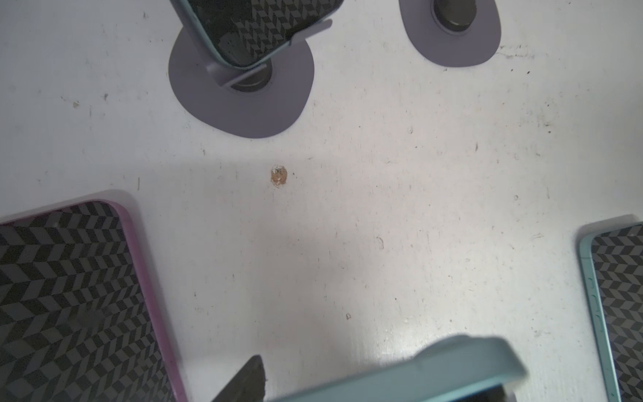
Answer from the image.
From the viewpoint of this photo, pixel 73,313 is 13.3 cm away.
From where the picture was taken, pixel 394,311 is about 15.0 cm away.
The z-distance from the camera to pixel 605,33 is 20.8 cm.
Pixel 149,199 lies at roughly 15.5 cm from the camera.
